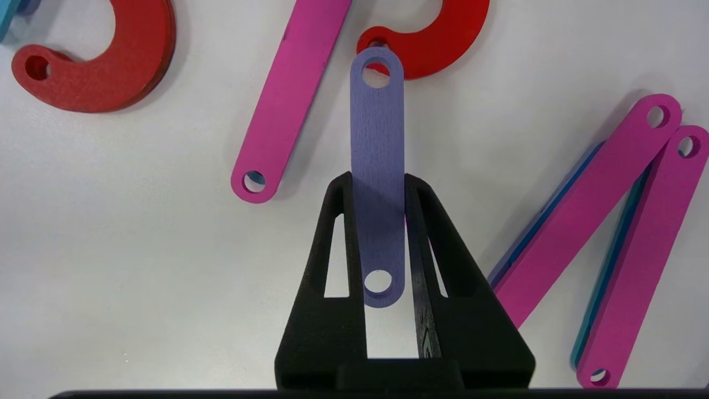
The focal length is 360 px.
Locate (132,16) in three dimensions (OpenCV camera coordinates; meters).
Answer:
(-0.086, -0.071, 0.140)

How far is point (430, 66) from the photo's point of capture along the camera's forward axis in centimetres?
14.9

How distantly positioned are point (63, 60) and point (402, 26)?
5.46 inches

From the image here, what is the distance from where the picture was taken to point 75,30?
147 mm

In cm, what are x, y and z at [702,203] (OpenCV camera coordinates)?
(17.0, 0.3, 17.1)

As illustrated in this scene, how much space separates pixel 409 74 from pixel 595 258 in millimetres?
128

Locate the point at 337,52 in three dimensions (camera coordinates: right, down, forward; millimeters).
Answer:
(-6, -62, 153)

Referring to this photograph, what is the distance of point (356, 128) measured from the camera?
4.79 inches

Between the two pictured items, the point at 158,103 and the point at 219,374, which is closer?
the point at 158,103

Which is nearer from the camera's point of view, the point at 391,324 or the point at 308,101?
the point at 308,101

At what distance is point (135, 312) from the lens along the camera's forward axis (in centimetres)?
16.9

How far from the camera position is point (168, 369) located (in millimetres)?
175

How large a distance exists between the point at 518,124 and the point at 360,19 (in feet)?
0.28

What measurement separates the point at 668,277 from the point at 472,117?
5.13 inches

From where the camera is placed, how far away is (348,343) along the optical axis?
2.73 inches

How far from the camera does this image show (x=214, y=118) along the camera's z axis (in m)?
0.15

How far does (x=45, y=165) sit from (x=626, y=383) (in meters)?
0.30

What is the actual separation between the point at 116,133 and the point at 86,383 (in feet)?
0.41

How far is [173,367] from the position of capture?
0.17m

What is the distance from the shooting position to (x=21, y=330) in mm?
168
